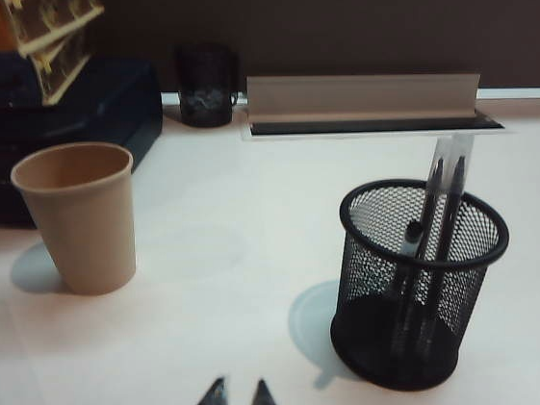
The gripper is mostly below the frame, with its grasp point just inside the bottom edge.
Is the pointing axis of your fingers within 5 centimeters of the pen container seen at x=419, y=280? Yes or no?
No
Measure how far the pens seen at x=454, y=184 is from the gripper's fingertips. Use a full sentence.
From the end effector fingertips to the pens seen at x=454, y=184 it is 21 centimeters.
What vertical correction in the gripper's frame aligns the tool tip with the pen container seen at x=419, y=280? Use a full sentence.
The up/down move of the end effector in its own frame that lines it up with the pen container seen at x=419, y=280 is 5 centimeters down.
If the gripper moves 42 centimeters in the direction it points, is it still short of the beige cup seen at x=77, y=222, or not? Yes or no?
No
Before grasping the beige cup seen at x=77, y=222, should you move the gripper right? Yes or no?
No
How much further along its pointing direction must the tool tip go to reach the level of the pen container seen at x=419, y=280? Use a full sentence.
The approach depth from the fingertips to the pen container seen at x=419, y=280 is about 11 centimeters.
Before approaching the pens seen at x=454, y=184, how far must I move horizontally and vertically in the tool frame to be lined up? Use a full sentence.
The in-plane displacement from the gripper axis to the pens seen at x=454, y=184 amounts to 11 centimeters right and 3 centimeters down.
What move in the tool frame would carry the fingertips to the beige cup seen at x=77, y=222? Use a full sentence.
Using the gripper's own axes, the move from the fingertips to the beige cup seen at x=77, y=222 is 13 centimeters left, 6 centimeters down and 18 centimeters forward.
